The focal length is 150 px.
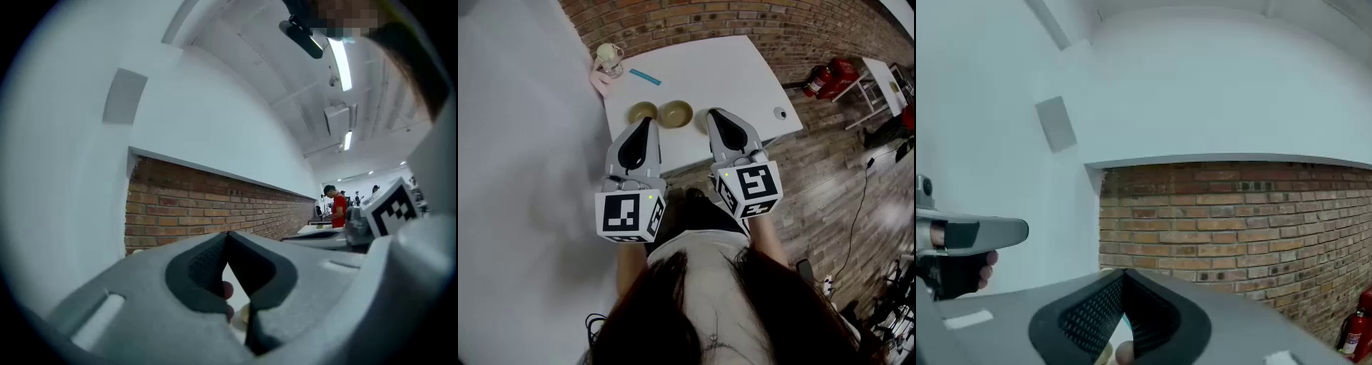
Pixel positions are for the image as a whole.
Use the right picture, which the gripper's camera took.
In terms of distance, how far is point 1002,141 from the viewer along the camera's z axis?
38.3cm

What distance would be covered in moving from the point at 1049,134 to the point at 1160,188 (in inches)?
22.38

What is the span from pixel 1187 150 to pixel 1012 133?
0.669m

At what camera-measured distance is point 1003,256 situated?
0.339 meters

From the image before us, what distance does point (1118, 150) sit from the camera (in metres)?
0.617

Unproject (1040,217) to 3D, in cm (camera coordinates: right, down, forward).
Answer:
(-43.0, 14.2, 52.0)

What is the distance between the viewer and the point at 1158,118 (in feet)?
2.056

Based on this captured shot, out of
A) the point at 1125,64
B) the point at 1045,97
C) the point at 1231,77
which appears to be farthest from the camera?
the point at 1125,64

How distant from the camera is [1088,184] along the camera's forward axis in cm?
65.5

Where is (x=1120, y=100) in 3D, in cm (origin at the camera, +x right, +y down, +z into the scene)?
(-10.7, -40.4, 68.5)

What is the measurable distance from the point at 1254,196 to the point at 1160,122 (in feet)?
1.807

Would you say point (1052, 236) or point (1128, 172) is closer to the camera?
point (1052, 236)

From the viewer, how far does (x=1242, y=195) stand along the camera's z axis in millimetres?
641

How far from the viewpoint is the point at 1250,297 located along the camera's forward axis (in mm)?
505

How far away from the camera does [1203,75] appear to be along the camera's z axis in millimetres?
662

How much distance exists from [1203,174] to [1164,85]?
474 millimetres

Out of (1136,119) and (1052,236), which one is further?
(1136,119)

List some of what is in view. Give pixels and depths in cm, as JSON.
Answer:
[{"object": "red brick wall", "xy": [1257, 223], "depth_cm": 59.7}]
